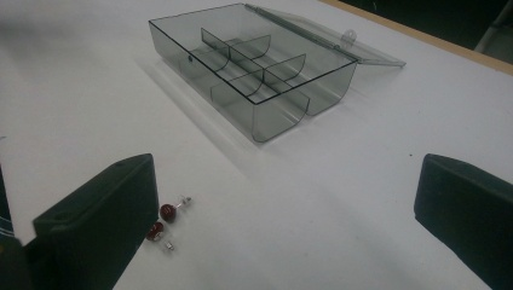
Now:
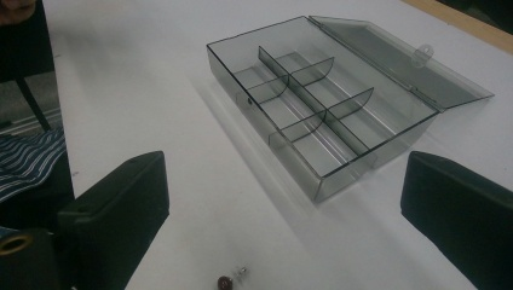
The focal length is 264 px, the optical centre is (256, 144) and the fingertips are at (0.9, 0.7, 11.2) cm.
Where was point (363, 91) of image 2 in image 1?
[296, 56]
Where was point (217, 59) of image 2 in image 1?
[158, 30]
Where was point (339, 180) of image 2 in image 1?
[276, 117]
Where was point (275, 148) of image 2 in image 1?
[220, 104]
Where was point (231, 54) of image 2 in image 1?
[174, 33]
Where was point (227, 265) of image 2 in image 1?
[170, 196]
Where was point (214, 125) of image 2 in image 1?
[159, 93]
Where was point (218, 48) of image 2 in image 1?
[161, 24]
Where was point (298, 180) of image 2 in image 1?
[240, 126]
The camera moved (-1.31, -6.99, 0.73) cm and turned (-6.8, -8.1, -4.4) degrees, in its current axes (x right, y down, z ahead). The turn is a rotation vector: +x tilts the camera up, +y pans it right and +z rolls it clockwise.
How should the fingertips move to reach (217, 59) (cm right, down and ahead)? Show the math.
In image 1: (158, 30)
Lens distortion: small
With the camera's turn undone = (158, 30) rotated by (6.8, 8.1, 4.4) degrees = (204, -10)
Parallax in y = -10 - 59 = -69 px
Pixels from centre = -10 - 144 = -154 px
Depth = (focal length * move down - pixels from centre * move ahead) / parallax = (264 * (-6.99) - (-154) * 0.73) / (-69) = (-1845.36 - (-112.42)) / (-69) = -1732.94 / (-69) = 25.1 cm
Right of the camera = (x - centre x) * depth / focal length = (217 - 256) * 25.1 / 264 = -3.7 cm
Down from the camera = (y - centre y) * depth / focal length = (59 - 144) * 25.1 / 264 = -8.1 cm
Offset = (right, down, depth) - fingertips = (-3.7, -8.1, 25.1) - (0.9, 0.7, 11.2) = (-4.6, -8.8, 13.9) cm
Between the fingers? no
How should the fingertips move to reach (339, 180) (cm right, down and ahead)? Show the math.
In image 1: (276, 117)
Lens distortion: small
With the camera's turn undone = (276, 117) rotated by (6.8, 8.1, 4.4) degrees = (318, 87)
Parallax in y = 87 - 180 = -93 px
Pixels from centre = 87 - 144 = -57 px
Depth = (focal length * move down - pixels from centre * move ahead) / parallax = (264 * (-6.99) - (-57) * 0.73) / (-93) = (-1845.36 - (-41.61)) / (-93) = -1803.75 / (-93) = 19.4 cm
Right of the camera = (x - centre x) * depth / focal length = (339 - 256) * 19.4 / 264 = 6.1 cm
Down from the camera = (y - centre y) * depth / focal length = (180 - 144) * 19.4 / 264 = 2.6 cm
Offset = (right, down, depth) - fingertips = (6.1, 2.6, 19.4) - (0.9, 0.7, 11.2) = (5.2, 1.9, 8.2) cm
Between the fingers? no
